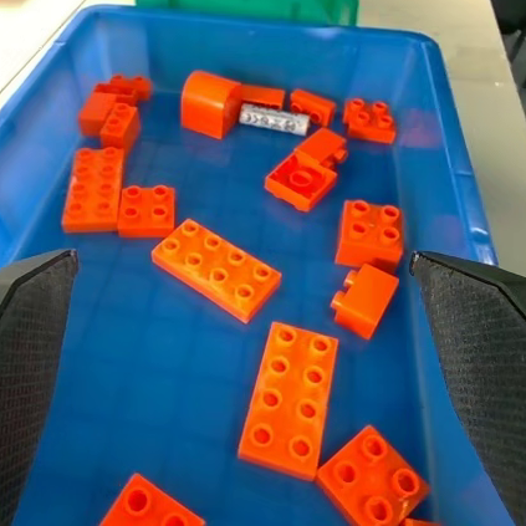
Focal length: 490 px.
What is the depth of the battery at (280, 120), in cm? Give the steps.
Physical size ~ 4.4 cm
Edge pixels: (240, 113), (308, 126)
Apparent size = sqrt((308 - 240)**2 + (126 - 113)**2) = 69 px
Distance = focal length * physical size / apparent size = 490 * 4.4 / 69 = 31.2 cm
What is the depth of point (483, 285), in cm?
7.8
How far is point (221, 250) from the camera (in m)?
0.24
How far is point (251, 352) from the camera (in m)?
0.22
